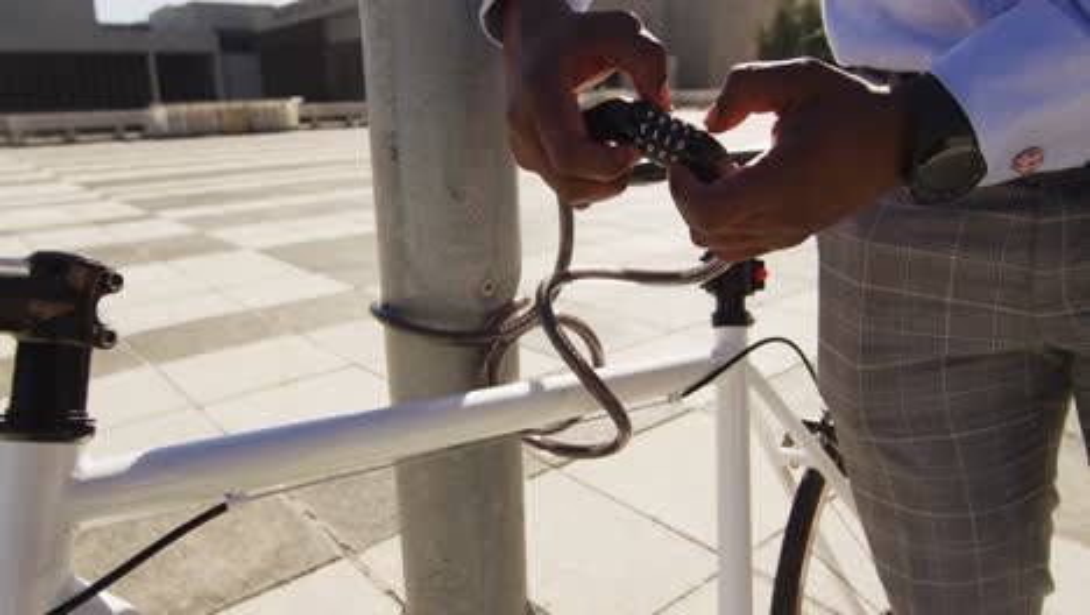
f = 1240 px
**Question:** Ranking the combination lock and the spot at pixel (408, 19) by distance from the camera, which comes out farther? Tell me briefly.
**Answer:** Farther: the spot at pixel (408, 19)

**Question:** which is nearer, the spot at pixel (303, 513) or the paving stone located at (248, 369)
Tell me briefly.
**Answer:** The spot at pixel (303, 513) is closest.

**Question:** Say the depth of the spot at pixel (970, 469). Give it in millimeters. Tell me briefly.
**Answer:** 926 mm from the camera.

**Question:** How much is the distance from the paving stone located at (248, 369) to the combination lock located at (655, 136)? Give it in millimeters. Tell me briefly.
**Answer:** Estimated: 2195 mm.

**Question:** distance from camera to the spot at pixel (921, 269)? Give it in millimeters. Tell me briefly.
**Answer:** Somewhere near 903 mm.

